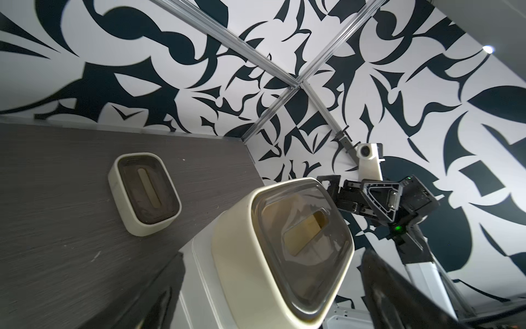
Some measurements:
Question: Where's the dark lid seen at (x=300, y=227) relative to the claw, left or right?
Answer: right

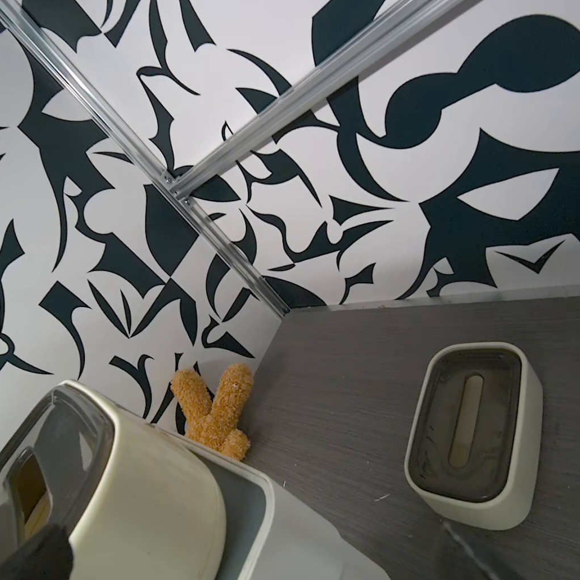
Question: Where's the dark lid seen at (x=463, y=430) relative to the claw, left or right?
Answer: right

